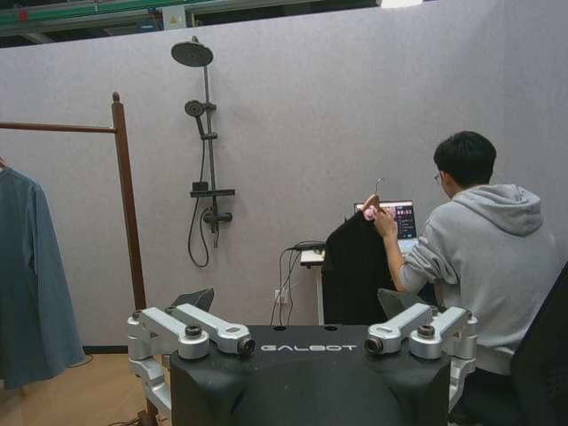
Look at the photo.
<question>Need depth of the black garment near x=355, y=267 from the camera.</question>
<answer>~134.0 cm</answer>
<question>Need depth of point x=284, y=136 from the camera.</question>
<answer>~225.2 cm</answer>
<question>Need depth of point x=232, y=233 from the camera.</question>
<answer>~234.6 cm</answer>
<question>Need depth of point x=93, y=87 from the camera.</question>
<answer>~235.1 cm</answer>
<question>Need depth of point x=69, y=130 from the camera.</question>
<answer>~128.1 cm</answer>
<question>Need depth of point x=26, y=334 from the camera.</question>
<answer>~114.6 cm</answer>
